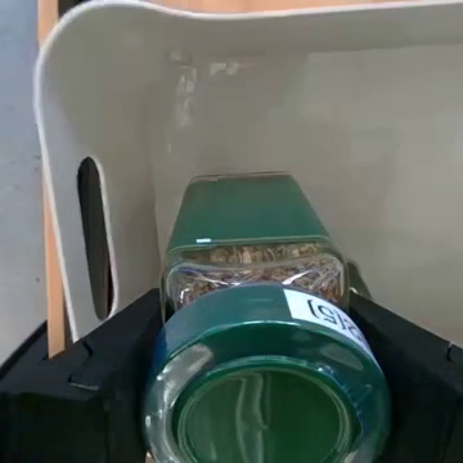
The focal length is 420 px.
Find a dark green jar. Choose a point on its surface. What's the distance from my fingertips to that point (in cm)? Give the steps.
Where the fingertips would meet: at (249, 308), depth ≈ 11.0 cm
Dark green jar: at (268, 387), depth ≈ 6.8 cm
Ahead = object depth − fingertip depth = 6.8 − 11.0 = -4.2 cm
Right of the fingertips ≈ -0.1 cm
Down from the fingertips ≈ 0.6 cm
Straight-line distance = √(ahead² + right² + down²) = √((-4.2)² + (-0.1)² + 0.6²) = 4.2 cm
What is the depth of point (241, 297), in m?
0.07
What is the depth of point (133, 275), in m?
0.16
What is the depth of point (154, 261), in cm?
19.1
